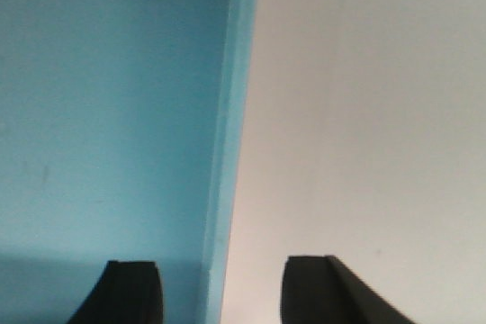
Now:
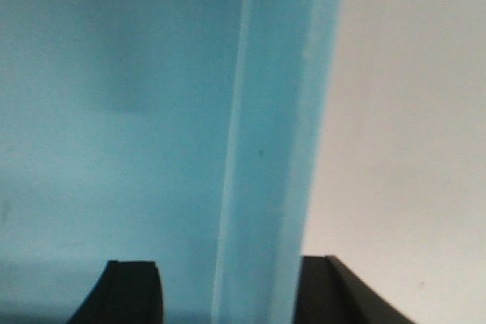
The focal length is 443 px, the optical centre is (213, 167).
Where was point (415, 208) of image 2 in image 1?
[369, 182]
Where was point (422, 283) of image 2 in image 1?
[377, 244]
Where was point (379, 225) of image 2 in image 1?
[340, 196]
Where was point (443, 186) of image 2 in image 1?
[390, 164]
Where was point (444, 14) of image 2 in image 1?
[384, 30]
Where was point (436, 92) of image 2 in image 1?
[382, 89]
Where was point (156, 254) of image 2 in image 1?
[162, 215]
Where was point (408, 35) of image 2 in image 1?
[357, 45]
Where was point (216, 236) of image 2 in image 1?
[210, 200]
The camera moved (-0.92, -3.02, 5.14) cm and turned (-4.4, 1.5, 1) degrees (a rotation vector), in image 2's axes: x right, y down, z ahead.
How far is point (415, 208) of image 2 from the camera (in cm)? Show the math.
In image 1: (369, 182)
Lens distortion: small
With the camera's turn undone = (369, 182) rotated by (4.4, -1.5, -1) degrees = (356, 145)
Disparity in y = 145 - 208 = -63 px
Pixels from centre = 145 - 167 = -22 px
Depth = (focal length * move down - pixels from centre * move ahead) / disparity = (443 * (-3.02) - (-22) * 5.14) / (-63) = (-1337.86 - (-113.08)) / (-63) = -1224.78 / (-63) = 19.4 cm
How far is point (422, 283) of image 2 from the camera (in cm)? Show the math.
In image 1: (377, 244)
Lens distortion: small
With the camera's turn undone = (377, 244) rotated by (4.4, -1.5, -1) degrees = (363, 206)
Disparity in y = 206 - 283 = -77 px
Pixels from centre = 206 - 167 = 39 px
Depth = (focal length * move down - pixels from centre * move ahead) / disparity = (443 * (-3.02) - 39 * 5.14) / (-77) = (-1337.86 - 200.46) / (-77) = -1538.32 / (-77) = 20.0 cm
